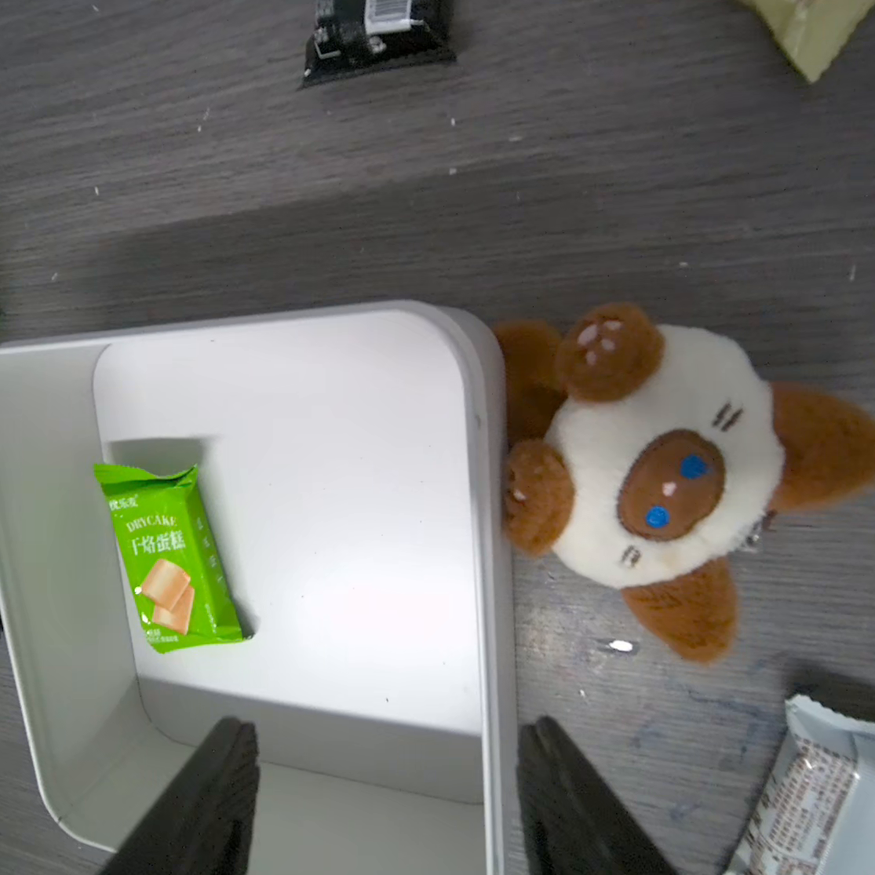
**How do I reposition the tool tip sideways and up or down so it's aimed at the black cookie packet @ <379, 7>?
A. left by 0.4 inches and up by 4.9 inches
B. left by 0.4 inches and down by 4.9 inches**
A.

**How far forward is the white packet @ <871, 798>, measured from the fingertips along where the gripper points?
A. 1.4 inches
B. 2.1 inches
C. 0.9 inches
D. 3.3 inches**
A.

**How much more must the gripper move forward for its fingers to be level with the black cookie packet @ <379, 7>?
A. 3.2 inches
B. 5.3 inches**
B.

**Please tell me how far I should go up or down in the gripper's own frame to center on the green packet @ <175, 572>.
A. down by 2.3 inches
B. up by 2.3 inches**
A.

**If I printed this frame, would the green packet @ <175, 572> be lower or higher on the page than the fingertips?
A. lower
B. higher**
B.

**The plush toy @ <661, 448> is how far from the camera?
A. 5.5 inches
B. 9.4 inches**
A.

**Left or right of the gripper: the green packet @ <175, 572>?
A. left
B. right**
A.

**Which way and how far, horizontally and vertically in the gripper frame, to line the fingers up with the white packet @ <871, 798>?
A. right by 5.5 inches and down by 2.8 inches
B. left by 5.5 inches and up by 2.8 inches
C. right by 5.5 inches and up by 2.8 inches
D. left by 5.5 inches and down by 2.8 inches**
A.

